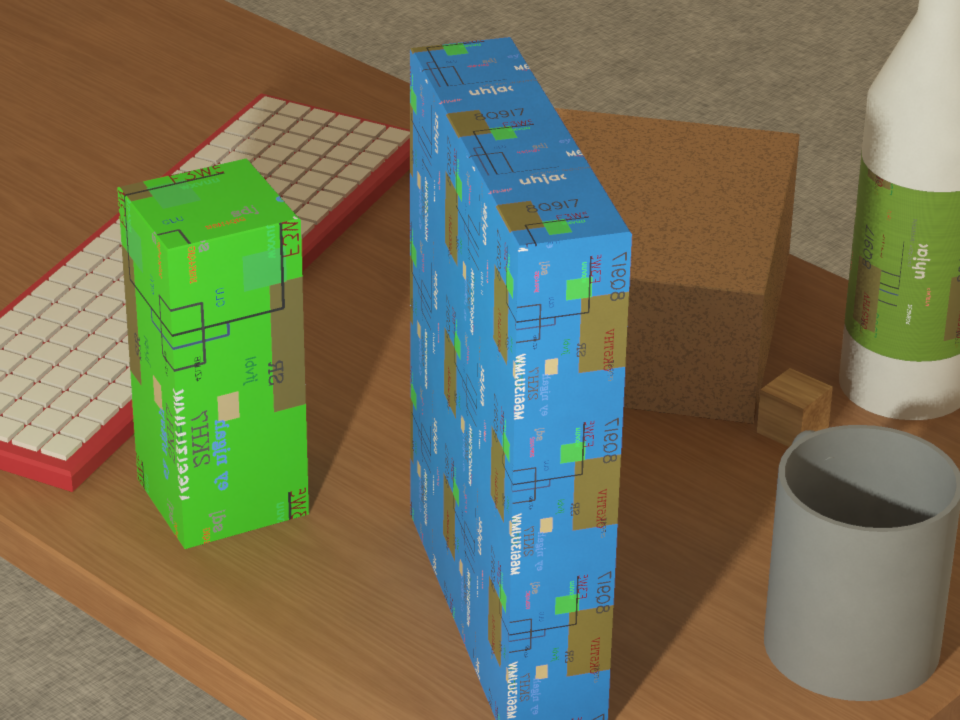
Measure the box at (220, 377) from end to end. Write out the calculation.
Actual size: about 19.9 cm
Edge pixels: (206, 167), (231, 535)
Size in pixels = sqrt((231 - 206)^2 + (535 - 167)^2) = 369 px
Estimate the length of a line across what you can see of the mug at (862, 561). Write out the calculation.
Actual size: about 13.7 cm
Edge pixels: (850, 699), (874, 426)
Size in pixels = sqrt((874 - 850)^2 + (699 - 426)^2) = 274 px
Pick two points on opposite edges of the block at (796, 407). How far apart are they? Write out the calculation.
Actual size: about 4.0 cm
Edge pixels: (759, 404), (829, 411)
Size in pixels = sqrt((829 - 759)^2 + (411 - 404)^2) = 70 px
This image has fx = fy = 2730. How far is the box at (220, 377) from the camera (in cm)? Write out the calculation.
Depth = focal length * actual size / size in pixels = 2730 * 19.9 / 369 = 147.2 cm
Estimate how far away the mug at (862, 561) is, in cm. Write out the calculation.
Depth = focal length * actual size / size in pixels = 2730 * 13.7 / 274 = 136.5 cm
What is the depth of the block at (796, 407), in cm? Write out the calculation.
Depth = focal length * actual size / size in pixels = 2730 * 4.0 / 70 = 156.0 cm
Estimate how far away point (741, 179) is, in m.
1.616
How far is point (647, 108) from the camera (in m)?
3.502
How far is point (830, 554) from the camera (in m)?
1.314
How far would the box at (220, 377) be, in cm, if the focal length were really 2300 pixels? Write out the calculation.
Depth = focal length * actual size / size in pixels = 2300 * 19.9 / 369 = 124.0 cm
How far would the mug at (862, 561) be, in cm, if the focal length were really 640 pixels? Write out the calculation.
Depth = focal length * actual size / size in pixels = 640 * 13.7 / 274 = 32.0 cm
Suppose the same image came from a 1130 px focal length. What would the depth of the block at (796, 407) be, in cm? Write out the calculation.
Depth = focal length * actual size / size in pixels = 1130 * 4.0 / 70 = 64.6 cm
